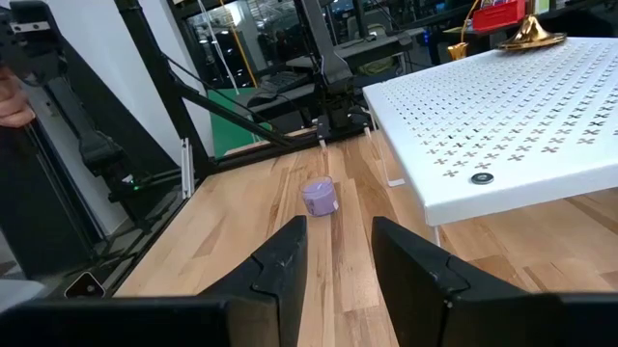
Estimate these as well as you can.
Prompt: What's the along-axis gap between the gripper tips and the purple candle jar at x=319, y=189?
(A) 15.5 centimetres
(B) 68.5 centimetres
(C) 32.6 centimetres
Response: C

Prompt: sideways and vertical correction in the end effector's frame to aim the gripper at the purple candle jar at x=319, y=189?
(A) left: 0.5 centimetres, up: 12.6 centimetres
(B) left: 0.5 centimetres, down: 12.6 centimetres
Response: B

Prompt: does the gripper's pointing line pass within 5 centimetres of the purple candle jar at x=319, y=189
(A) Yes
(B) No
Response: B

